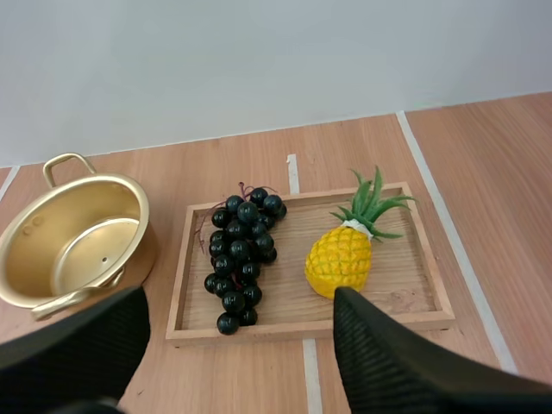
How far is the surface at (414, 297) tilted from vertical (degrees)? Approx. 90 deg.
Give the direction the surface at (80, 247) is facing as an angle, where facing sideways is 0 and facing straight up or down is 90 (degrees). Approx. 85 deg.
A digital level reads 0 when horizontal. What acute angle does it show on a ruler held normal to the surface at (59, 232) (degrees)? Approx. 13 deg.
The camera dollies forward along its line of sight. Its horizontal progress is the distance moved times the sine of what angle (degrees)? Approx. 38 deg.
